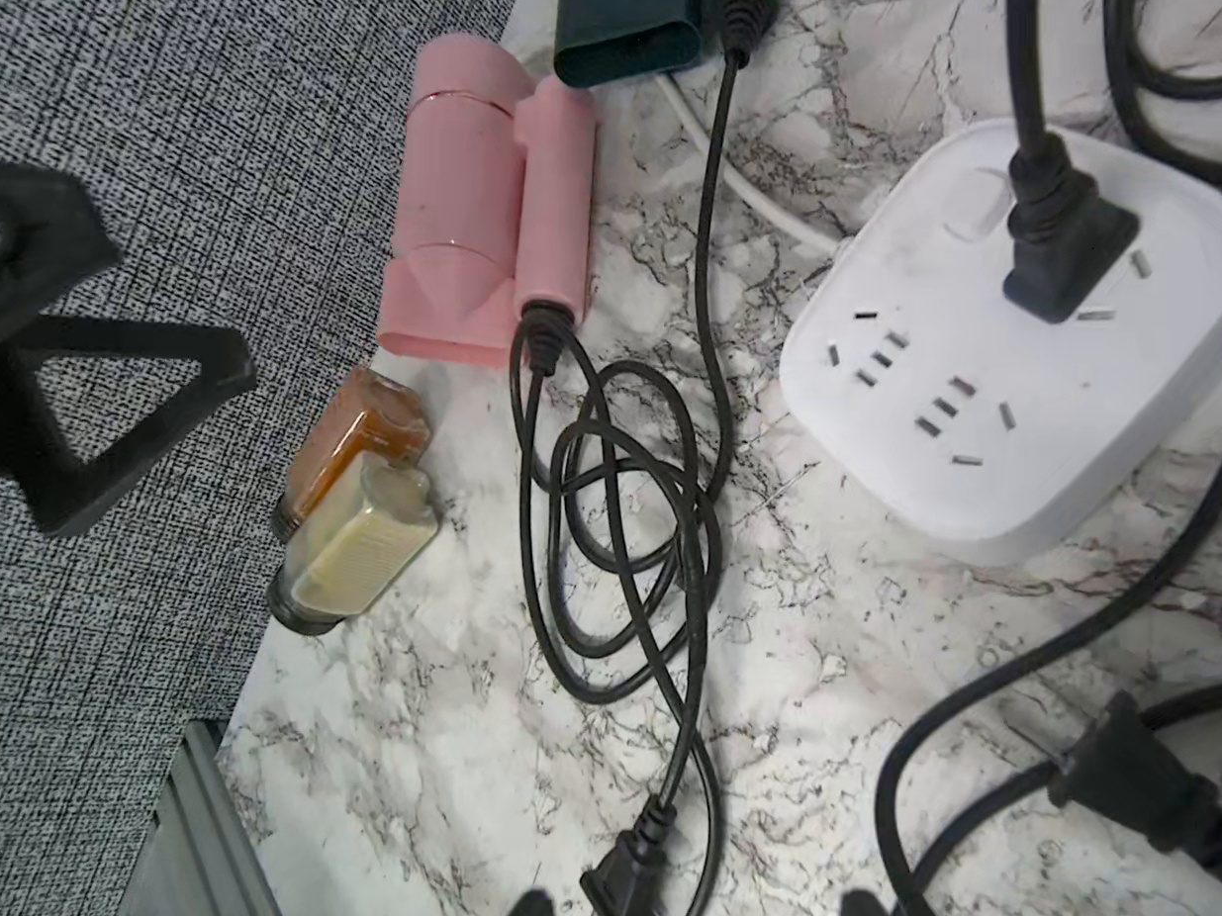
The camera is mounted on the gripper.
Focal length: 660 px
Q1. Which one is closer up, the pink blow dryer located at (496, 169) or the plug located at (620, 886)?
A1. That's the plug.

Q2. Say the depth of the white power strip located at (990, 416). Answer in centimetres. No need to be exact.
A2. Roughly 17 cm.

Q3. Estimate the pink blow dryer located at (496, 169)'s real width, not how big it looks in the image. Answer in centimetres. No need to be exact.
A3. Approximately 10 cm.

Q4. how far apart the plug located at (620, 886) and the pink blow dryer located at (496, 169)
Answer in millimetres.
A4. They're about 304 mm apart.

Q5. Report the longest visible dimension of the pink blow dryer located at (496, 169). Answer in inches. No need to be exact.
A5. Probably 6 in.

